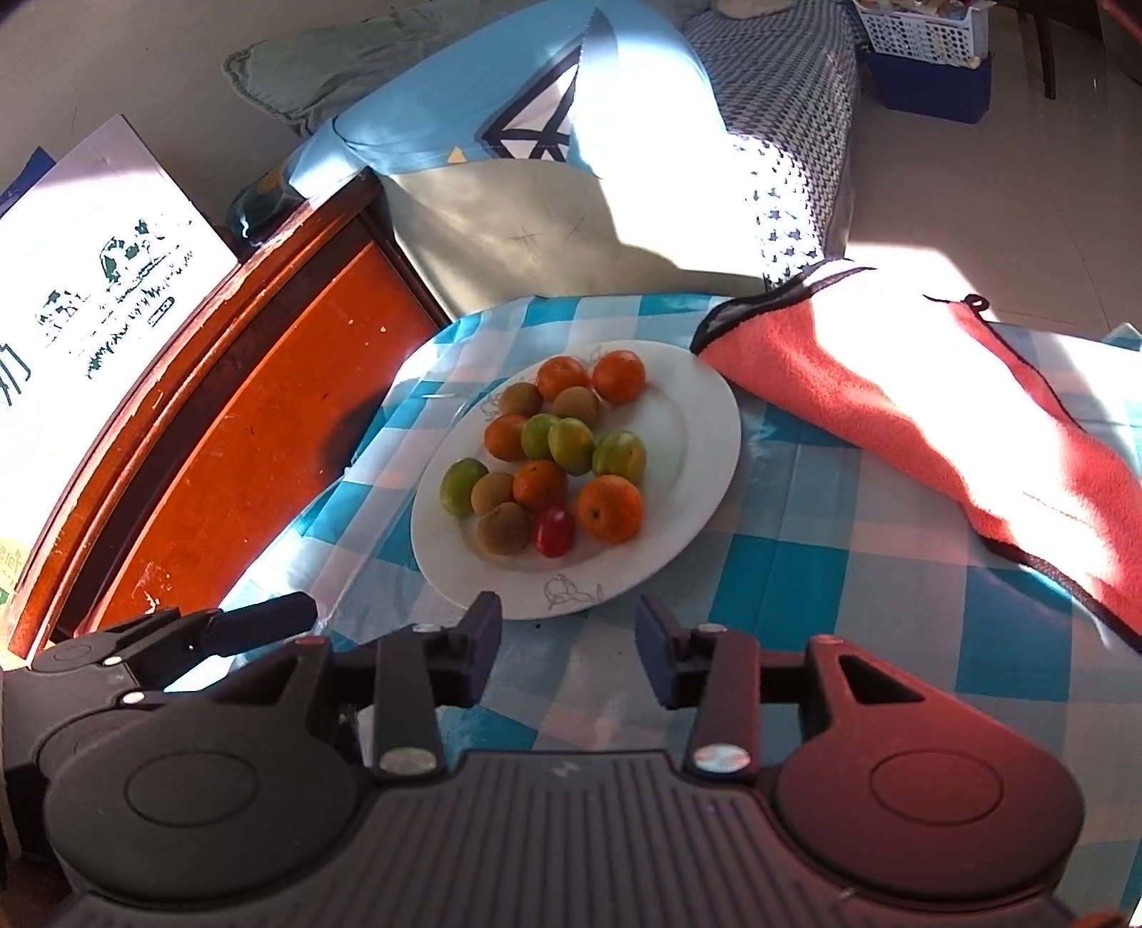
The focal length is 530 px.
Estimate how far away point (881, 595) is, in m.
0.19
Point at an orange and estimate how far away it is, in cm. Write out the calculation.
Position in the image: (608, 510)
Opposite edges: (578, 498), (641, 519)
Size in the image = sqrt((641 - 578)**2 + (519 - 498)**2) = 66 px
Physical size ~ 3.1 cm
Distance = focal length * physical size / size in the image = 530 * 3.1 / 66 = 24.9 cm
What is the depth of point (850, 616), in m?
0.19
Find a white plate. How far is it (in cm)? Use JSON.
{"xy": [687, 423], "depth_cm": 28.5}
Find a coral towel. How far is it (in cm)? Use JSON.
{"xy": [906, 375], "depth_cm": 21.6}
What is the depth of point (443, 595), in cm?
27.2
